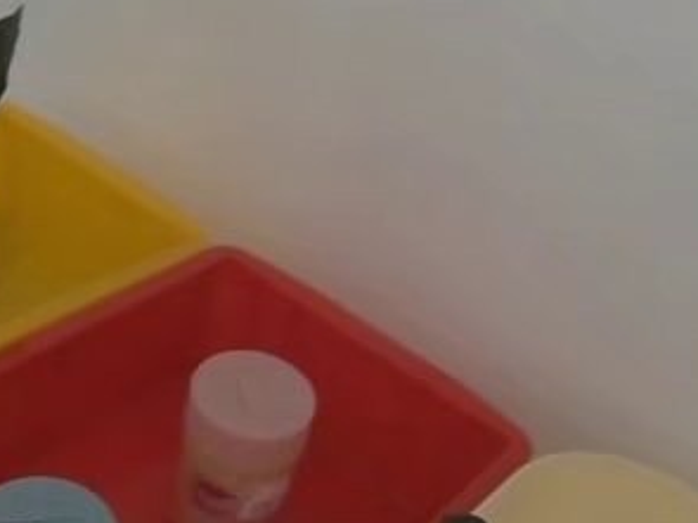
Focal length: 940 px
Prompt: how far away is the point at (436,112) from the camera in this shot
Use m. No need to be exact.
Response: approx. 0.43 metres

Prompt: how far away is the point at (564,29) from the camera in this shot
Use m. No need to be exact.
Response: approx. 0.38 metres

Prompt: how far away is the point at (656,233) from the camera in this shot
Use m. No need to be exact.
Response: approx. 0.39 metres

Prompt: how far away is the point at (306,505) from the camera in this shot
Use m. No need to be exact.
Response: approx. 0.42 metres

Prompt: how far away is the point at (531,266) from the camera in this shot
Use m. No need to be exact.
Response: approx. 0.43 metres

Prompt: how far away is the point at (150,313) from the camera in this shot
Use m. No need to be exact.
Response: approx. 0.42 metres

